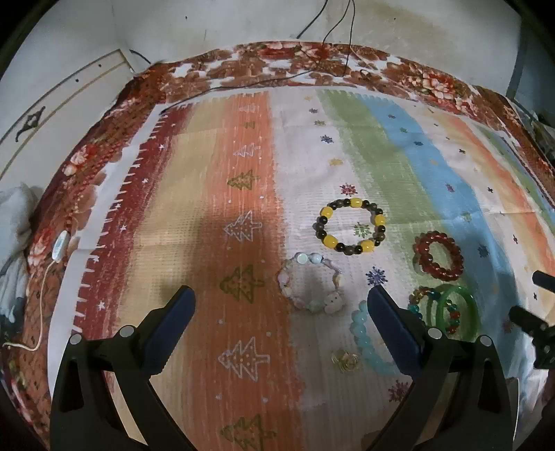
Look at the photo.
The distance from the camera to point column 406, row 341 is 2.5 in.
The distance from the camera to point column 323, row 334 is 6.5 in.
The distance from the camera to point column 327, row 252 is 8.3 in.
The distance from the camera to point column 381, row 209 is 9.5 in.
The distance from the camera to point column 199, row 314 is 6.8 in.
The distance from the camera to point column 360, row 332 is 6.4 in.
